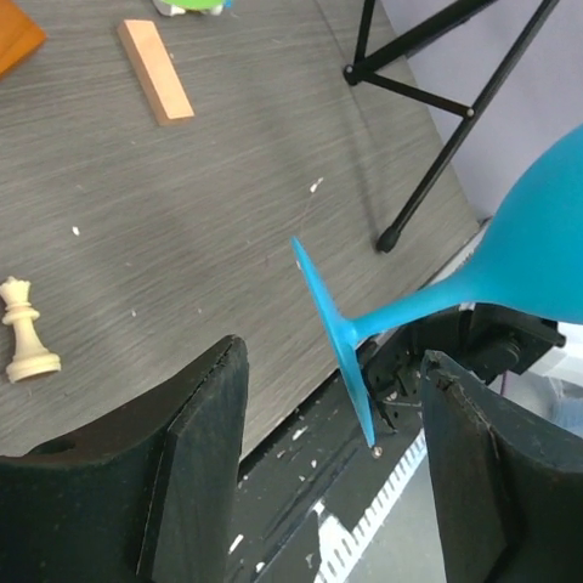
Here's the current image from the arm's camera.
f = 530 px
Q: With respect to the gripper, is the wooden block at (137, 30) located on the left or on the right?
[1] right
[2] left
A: 2
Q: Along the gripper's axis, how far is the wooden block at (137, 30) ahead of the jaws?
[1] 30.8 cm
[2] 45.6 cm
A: 1
